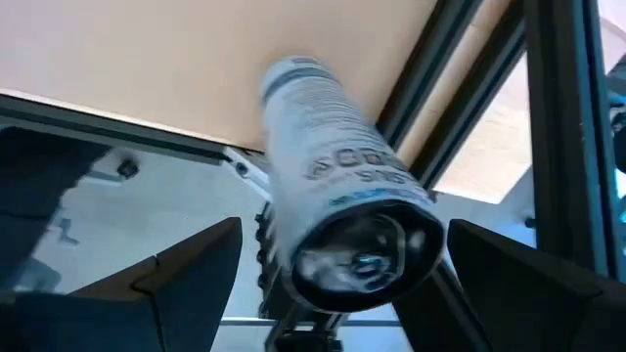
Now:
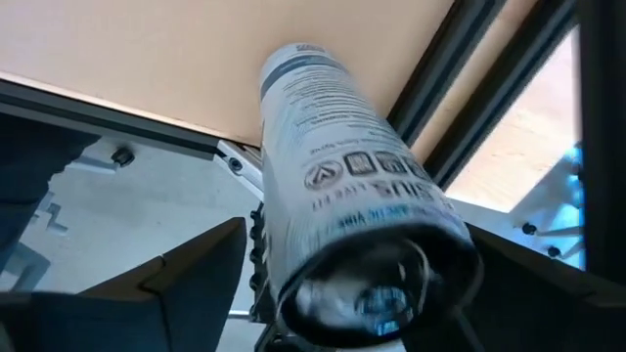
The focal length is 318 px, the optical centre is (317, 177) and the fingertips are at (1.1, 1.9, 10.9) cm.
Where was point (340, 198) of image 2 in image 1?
[332, 184]
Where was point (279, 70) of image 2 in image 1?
[278, 82]
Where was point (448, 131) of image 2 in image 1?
[434, 131]
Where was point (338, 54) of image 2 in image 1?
[330, 65]
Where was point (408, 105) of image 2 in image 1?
[395, 108]
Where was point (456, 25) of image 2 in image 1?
[434, 35]
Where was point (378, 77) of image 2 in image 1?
[366, 84]
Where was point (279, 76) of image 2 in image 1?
[279, 87]
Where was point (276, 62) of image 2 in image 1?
[275, 73]
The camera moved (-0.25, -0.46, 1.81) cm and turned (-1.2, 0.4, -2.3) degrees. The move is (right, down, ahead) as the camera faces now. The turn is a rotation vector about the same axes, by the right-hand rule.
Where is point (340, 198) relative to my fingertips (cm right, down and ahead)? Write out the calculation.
In image 1: (332, 184)
Lens distortion: small
Corrected for the turn = (332, 184) rotated by (1.2, -0.4, 2.3) degrees = (330, 178)
Disparity in y = 178 - 198 = -20 px
Pixels from centre = 178 - 177 = 1 px
Depth = (focal length * move down - pixels from centre * move ahead) / disparity = (318 * (-0.46) - 1 * 1.81) / (-20) = (-146.28 - 1.81) / (-20) = -148.09 / (-20) = 7.4 cm
Right of the camera = (x - centre x) * depth / focal length = (340 - 317) * 7.4 / 318 = 0.5 cm
Down from the camera = (y - centre y) * depth / focal length = (198 - 177) * 7.4 / 318 = 0.5 cm
Offset = (right, down, depth) - fingertips = (0.5, 0.5, 7.4) - (1.1, 1.9, 10.9) = (-0.6, -1.4, -3.5) cm
Between the fingers? no
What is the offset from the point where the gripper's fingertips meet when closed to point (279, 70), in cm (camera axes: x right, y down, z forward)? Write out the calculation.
In image 1: (278, 82)
Lens distortion: small
Corrected for the turn = (278, 82) rotated by (1.2, -0.4, 2.3) degrees = (279, 73)
Disparity in y = 73 - 70 = 3 px, too small to triangulate
Depth by eye: about 14.0 cm
Right of the camera = (x - centre x) * depth / focal length = (279 - 317) * 14.0 / 318 = -1.7 cm
Down from the camera = (y - centre y) * depth / focal length = (70 - 177) * 14.0 / 318 = -4.7 cm
Offset = (right, down, depth) - fingertips = (-1.7, -4.7, 14.0) - (1.1, 1.9, 10.9) = (-2.8, -6.6, 3.1) cm
Between the fingers? no
